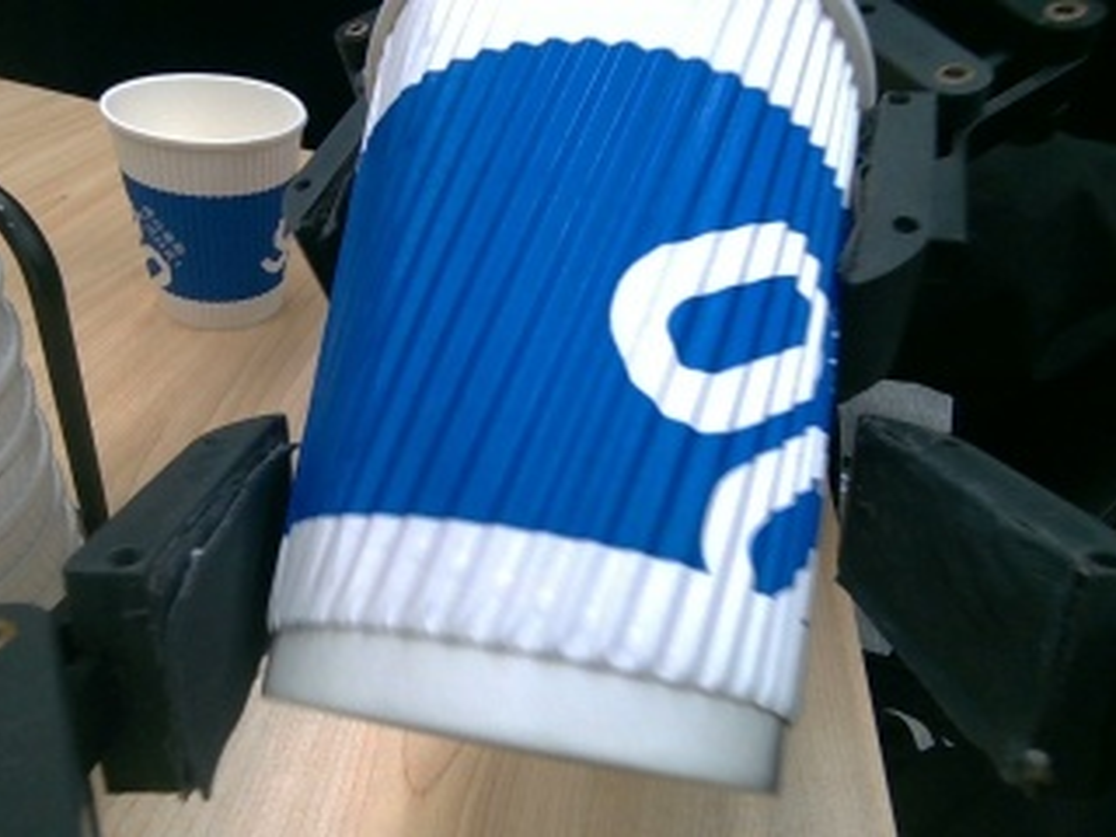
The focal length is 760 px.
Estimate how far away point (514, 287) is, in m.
0.07
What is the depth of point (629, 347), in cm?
6.4
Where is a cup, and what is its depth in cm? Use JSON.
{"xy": [235, 172], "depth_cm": 29.3}
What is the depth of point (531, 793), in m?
0.20
